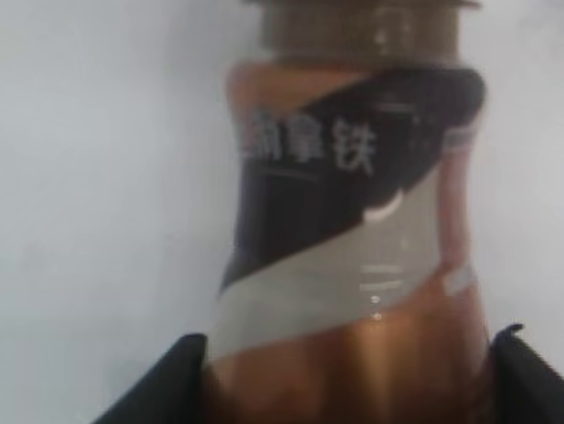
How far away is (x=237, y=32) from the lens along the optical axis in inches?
5.33

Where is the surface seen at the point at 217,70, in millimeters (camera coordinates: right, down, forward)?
(-13, -29, 137)

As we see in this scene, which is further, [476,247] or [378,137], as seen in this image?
[476,247]

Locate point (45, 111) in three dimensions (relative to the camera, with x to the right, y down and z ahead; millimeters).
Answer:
(-47, -20, 140)

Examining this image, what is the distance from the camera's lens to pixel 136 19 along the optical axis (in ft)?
0.442

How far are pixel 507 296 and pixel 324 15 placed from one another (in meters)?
0.093

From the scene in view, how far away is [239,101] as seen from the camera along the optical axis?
0.095m

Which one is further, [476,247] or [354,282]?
[476,247]

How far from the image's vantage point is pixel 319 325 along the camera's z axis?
8.7cm

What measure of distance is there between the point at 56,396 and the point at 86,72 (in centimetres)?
7.3

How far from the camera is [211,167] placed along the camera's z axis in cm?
14.3

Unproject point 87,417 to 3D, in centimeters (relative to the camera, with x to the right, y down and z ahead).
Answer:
(-4.4, 4.7, 15.8)

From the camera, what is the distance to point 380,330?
3.36 inches

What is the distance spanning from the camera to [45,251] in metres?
0.148

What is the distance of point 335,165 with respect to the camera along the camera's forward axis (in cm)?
8.4

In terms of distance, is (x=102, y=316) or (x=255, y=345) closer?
(x=255, y=345)

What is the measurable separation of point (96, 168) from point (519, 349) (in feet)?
0.297

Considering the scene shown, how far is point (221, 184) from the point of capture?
144mm

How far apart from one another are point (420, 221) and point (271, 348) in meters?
0.026

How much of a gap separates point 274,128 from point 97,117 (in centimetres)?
6.4

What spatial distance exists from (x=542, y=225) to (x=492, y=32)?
0.147ft
